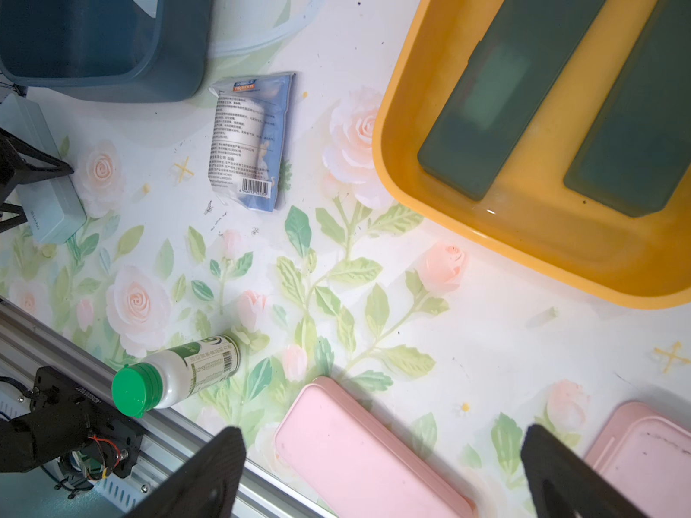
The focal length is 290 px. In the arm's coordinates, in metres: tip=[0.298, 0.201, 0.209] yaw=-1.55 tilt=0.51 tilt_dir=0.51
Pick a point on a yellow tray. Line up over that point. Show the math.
Yellow tray: at (652, 261)
Spot straight below the gripper: (434, 321)
Offset right in the image ≈ 0.170 m
Offset up in the image ≈ 0.055 m
Image right, in the arm's axes = (cos(yaw), sin(yaw)) = (cos(-1.55), sin(-1.55)) = (0.021, -1.000)
Image up, in the arm's axes = (-sin(yaw), cos(yaw)) = (1.000, 0.021)
Move = offset right × image right + offset up × image up = 0.170 × (0.021, -1.000) + 0.055 × (1.000, 0.021) = (0.059, -0.169) m
New position = tip + move = (0.298, 0.201) + (0.059, -0.169) = (0.357, 0.032) m
Distance to move = √(0.059² + (-0.169)²) = 0.179 m
Lined up before moving (within 0.02 m)? 0.179 ≥ 0.02, so no
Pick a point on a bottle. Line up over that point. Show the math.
Bottle: at (177, 371)
Spot straight below the gripper: (434, 321)
Offset right in the image ≈ -0.227 m
Offset up in the image ≈ -0.040 m
Image right, in the arm's axes = (cos(yaw), sin(yaw)) = (cos(-1.55), sin(-1.55)) = (0.021, -1.000)
Image up, in the arm's axes = (-sin(yaw), cos(yaw)) = (1.000, 0.021)
Move = offset right × image right + offset up × image up = -0.227 × (0.021, -1.000) + (-0.040) × (1.000, 0.021) = (-0.045, 0.226) m
New position = tip + move = (0.298, 0.201) + (-0.045, 0.226) = (0.253, 0.427) m
Distance to move = √((-0.045)² + 0.226²) = 0.230 m
Lined up before moving (within 0.02 m)? 0.230 ≥ 0.02, so no
